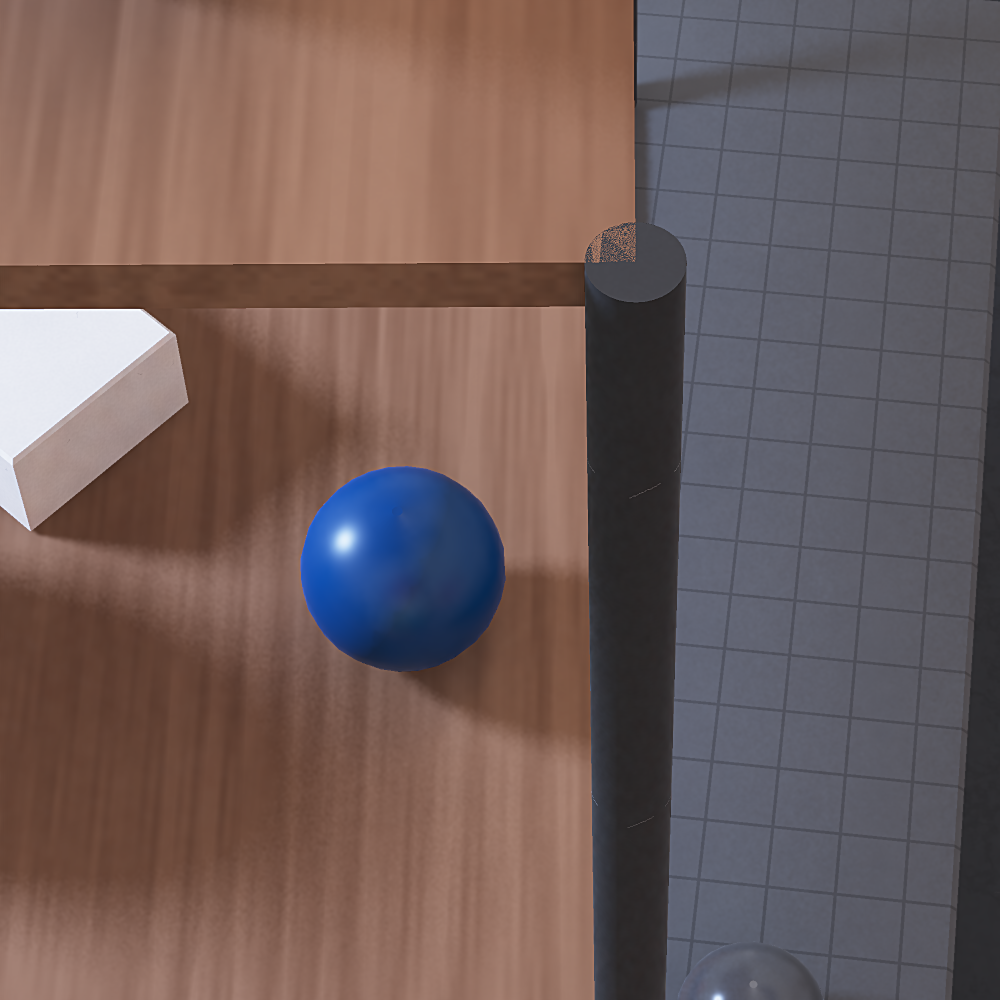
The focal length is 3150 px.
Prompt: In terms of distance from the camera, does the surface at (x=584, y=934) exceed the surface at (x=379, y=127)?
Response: yes

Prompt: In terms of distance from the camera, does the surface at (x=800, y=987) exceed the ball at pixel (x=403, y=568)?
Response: yes

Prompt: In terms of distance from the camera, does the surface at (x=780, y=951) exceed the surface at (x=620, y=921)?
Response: yes

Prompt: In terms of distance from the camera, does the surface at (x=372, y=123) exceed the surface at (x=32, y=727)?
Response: no

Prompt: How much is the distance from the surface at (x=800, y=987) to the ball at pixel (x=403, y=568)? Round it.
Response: ~29 centimeters

